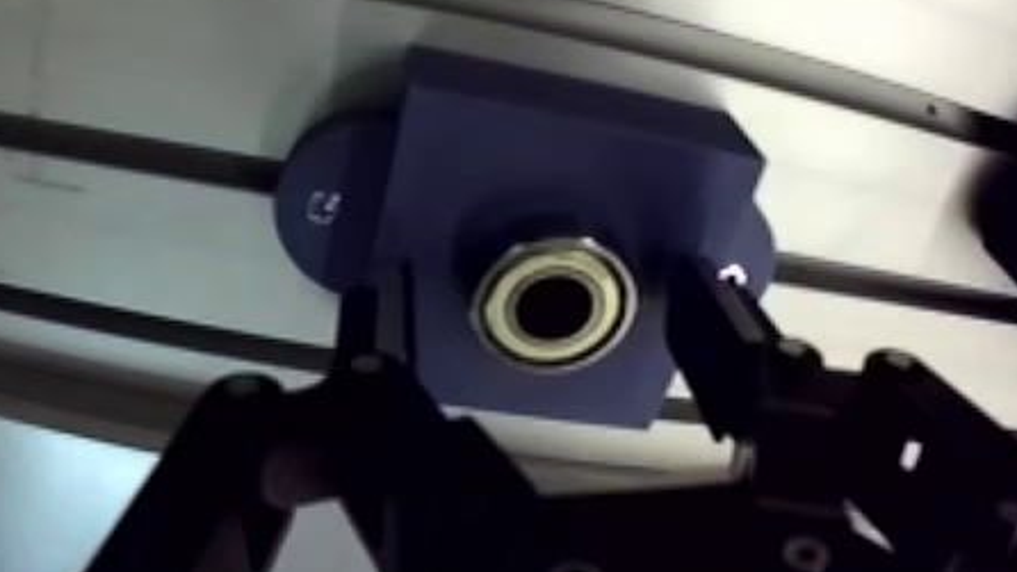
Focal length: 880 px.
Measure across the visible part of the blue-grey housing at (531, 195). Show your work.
Physical span ≈ 7.6 cm
Endpoints: (487, 409), (557, 76)
Span in the image = √((557 − 487)² + (409 − 76)²) = 340 px
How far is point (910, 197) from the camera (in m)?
0.197
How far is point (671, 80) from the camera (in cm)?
18.5
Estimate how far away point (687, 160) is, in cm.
16.7
